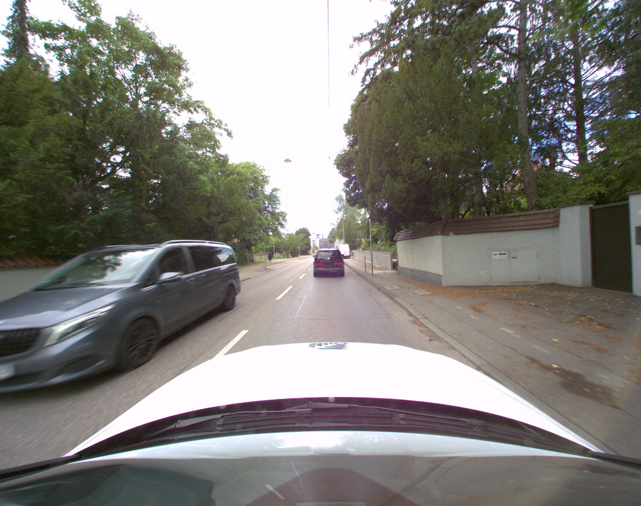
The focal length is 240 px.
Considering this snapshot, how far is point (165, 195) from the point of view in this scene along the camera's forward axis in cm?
1008

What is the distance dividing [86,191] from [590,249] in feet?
51.2

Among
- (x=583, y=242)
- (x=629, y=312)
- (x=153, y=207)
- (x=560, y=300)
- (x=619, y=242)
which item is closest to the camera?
(x=629, y=312)

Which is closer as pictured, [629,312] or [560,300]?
[629,312]

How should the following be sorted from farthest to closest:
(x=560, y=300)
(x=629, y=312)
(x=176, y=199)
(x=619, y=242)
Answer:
(x=176, y=199)
(x=619, y=242)
(x=560, y=300)
(x=629, y=312)

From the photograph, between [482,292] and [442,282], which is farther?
[442,282]

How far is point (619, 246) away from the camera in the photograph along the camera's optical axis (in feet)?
19.0

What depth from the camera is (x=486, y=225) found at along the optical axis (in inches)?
304

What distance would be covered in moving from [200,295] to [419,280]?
792 cm

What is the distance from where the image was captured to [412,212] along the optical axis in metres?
10.3

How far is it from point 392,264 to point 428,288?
802 cm

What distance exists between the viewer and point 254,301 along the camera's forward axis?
7.18 meters

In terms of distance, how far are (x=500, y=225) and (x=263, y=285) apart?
9221 millimetres

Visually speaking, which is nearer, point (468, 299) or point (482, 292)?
point (468, 299)

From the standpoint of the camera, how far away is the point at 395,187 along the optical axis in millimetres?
7331

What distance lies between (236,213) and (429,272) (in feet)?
60.5

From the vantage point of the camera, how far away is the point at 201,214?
1968cm

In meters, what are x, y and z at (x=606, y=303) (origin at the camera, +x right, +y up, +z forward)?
(5.71, -1.04, 4.86)

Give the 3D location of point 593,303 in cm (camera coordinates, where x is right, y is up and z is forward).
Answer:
(550, -105, 491)

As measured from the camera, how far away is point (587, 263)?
6442 mm

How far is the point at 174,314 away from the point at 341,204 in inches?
2400

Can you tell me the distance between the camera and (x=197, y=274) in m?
4.92

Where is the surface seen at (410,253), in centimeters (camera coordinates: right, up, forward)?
(404, -9, 1130)
